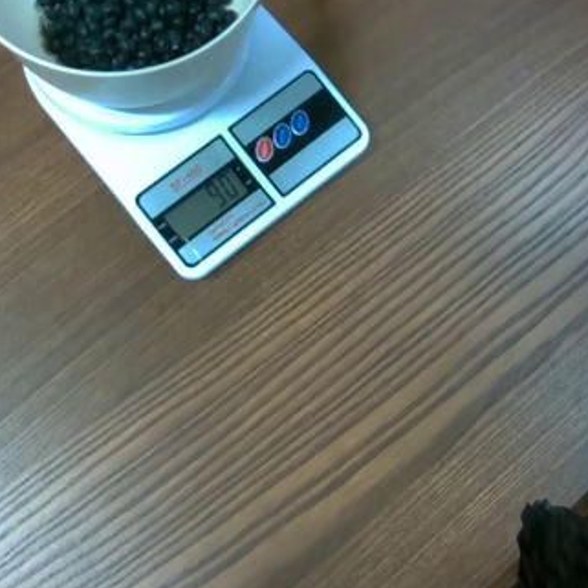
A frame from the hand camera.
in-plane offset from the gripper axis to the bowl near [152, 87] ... left 0.054 m; up 0.046 m
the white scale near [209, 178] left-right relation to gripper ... left
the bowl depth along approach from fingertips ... 0.254 m
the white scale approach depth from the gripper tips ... 0.293 m
